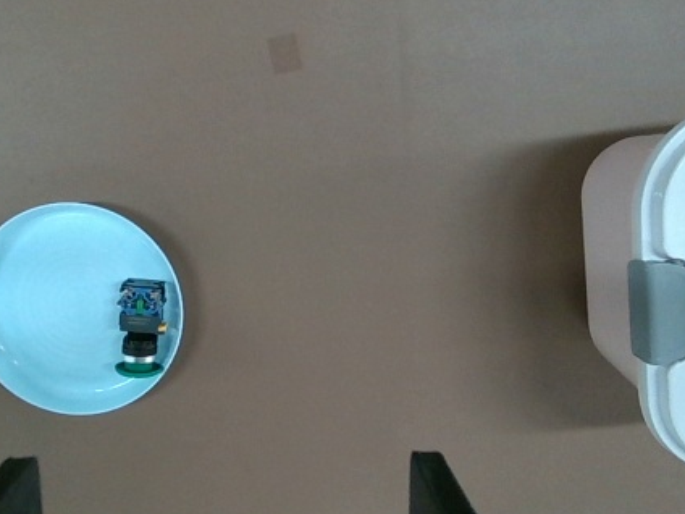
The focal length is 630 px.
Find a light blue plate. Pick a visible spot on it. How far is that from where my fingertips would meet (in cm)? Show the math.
Where the fingertips would meet: at (229, 465), depth ≈ 16.4 cm
Light blue plate: at (46, 277), depth ≈ 54.0 cm
Ahead = object depth − fingertip depth = 54.0 − 16.4 = 37.6 cm
Right of the fingertips ≈ -18.2 cm
Down from the fingertips ≈ -2.0 cm
Total distance = √(ahead² + right² + down²) = √(37.6² + (-18.2)² + (-2.0)²) = 41.8 cm
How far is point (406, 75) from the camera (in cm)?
50.8
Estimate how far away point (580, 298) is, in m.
0.534
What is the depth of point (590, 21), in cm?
49.9
